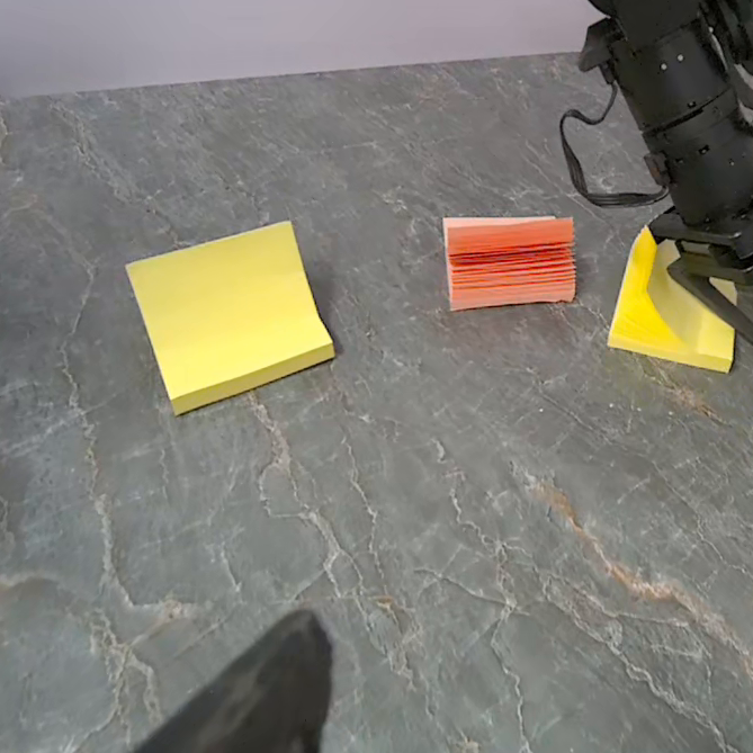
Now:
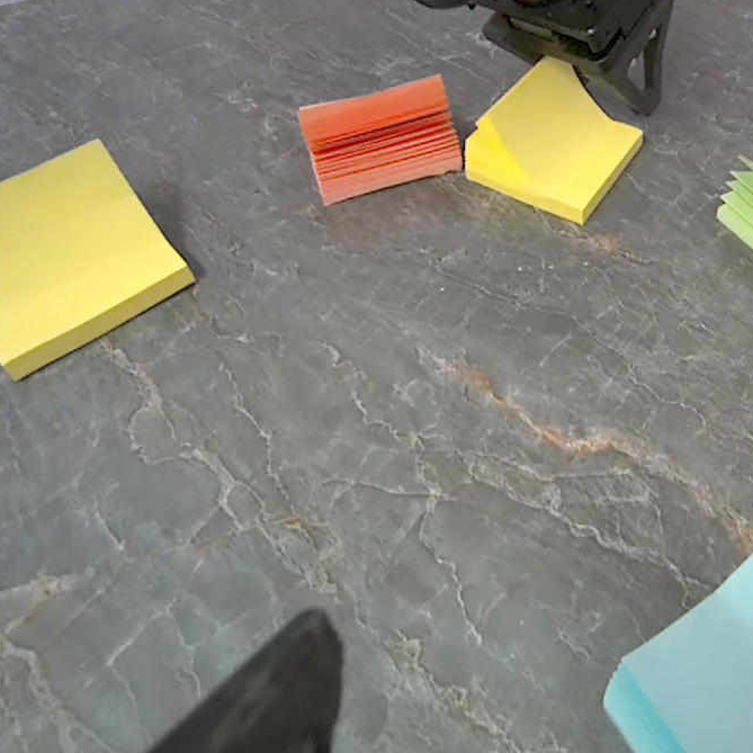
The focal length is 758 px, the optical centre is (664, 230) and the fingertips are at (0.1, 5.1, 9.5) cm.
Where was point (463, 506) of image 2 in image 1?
[533, 622]
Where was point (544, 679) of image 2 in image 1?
out of view
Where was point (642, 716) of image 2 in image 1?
out of view
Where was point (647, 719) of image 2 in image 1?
out of view
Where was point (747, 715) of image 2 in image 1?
out of view
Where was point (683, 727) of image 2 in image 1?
out of view
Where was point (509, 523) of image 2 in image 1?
[572, 650]
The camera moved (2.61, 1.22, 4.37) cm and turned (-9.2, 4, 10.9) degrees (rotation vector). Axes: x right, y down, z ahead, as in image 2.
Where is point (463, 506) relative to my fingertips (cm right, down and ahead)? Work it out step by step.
Match in image 1: (533, 622)
Lens distortion: small, but non-square pixels can throw off triangulation
Estimated depth ≈ 30.7 cm
Right of the camera ≈ -8.2 cm
Down from the camera ≈ 10.5 cm
Offset = (right, down, depth) - fingertips = (-8.2, 10.5, 30.7) - (0.1, 5.1, 9.5) = (-8.3, 5.4, 21.2) cm
Between the fingers? no
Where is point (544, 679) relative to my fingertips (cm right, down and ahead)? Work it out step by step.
Match in image 1: out of view, so can't triangulate
Estimated depth ≈ 26.6 cm
Right of the camera ≈ -4.3 cm
Down from the camera ≈ 14.7 cm
Offset = (right, down, depth) - fingertips = (-4.3, 14.7, 26.6) - (0.1, 5.1, 9.5) = (-4.4, 9.6, 17.1) cm
Between the fingers? no
